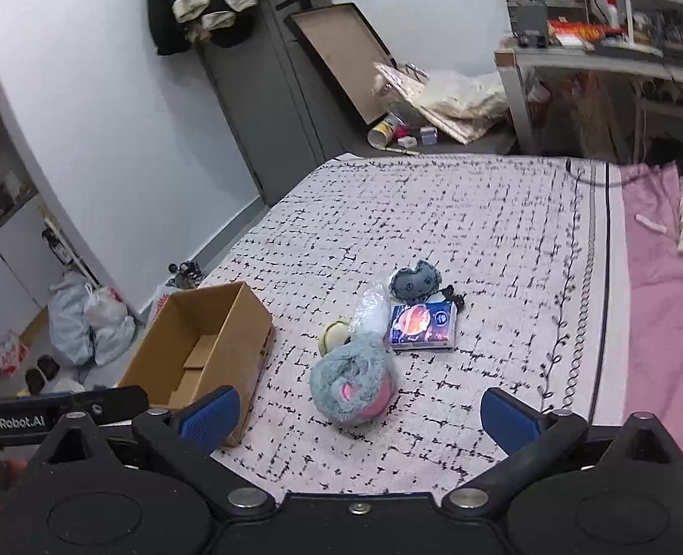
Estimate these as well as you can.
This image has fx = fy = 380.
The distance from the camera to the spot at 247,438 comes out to 40.2 centimeters.
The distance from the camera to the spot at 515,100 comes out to 68.9 centimeters.
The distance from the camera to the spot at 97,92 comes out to 112.6 centimeters.
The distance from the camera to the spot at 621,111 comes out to 70.4 centimeters.
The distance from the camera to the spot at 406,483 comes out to 29.7 centimeters.
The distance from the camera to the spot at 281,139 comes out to 162.3 centimeters.
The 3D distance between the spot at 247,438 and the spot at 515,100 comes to 79.8 centimeters.
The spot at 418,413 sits 34.9 centimeters from the camera.
